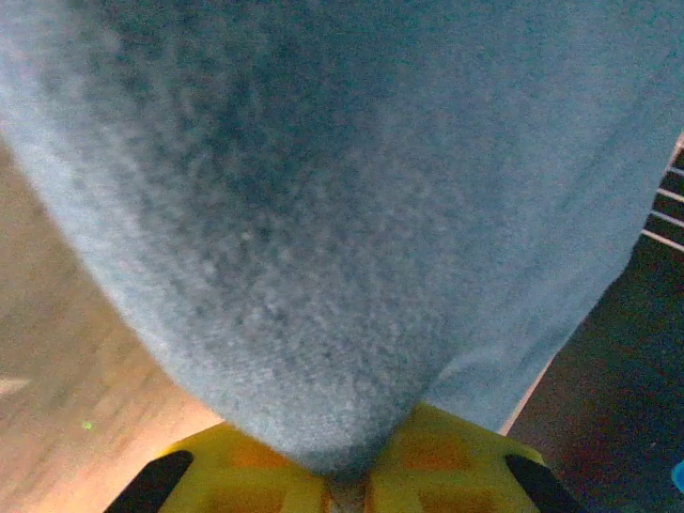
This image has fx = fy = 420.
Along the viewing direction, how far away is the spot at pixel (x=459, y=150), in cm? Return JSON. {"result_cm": 8.4}
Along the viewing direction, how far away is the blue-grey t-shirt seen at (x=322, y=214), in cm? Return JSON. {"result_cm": 6.0}
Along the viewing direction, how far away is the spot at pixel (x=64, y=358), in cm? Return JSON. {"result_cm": 6.4}
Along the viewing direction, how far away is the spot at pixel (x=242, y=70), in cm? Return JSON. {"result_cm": 4.9}
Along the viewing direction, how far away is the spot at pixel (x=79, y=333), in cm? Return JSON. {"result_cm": 6.3}
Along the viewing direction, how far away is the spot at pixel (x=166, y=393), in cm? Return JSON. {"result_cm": 8.3}
